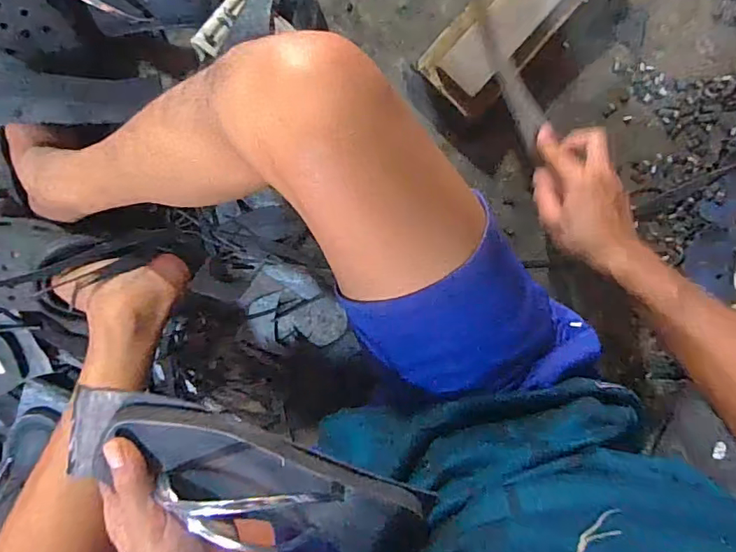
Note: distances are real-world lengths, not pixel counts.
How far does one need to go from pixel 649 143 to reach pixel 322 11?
0.404m

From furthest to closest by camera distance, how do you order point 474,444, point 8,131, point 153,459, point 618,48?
point 618,48
point 8,131
point 474,444
point 153,459

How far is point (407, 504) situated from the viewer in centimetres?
37.6

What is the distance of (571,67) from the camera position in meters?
0.561

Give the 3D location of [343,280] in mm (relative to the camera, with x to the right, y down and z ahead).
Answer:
(-18, 3, 387)

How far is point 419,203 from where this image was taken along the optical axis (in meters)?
0.318

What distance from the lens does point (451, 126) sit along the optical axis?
0.570 meters

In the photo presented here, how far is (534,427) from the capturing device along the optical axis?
1.328 feet

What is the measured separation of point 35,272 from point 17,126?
0.470ft

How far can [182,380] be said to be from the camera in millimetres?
627

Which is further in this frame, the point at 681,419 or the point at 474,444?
the point at 681,419

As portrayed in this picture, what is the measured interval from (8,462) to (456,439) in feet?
1.801

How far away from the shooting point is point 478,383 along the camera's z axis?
0.409m

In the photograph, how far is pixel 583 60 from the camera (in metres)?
0.558

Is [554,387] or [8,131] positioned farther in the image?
[8,131]

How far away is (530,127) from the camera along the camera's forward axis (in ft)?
1.703

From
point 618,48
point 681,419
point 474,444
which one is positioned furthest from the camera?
point 681,419

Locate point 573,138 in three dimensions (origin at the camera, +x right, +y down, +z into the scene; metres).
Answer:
(0.209, -0.140, 0.502)

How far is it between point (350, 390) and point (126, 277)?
0.285 m

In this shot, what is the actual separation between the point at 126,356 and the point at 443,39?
1.489 ft

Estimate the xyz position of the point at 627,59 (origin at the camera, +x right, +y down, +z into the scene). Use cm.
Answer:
(29.5, -24.6, 55.5)

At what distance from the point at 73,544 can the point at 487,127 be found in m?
0.559

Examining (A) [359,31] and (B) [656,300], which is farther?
(A) [359,31]
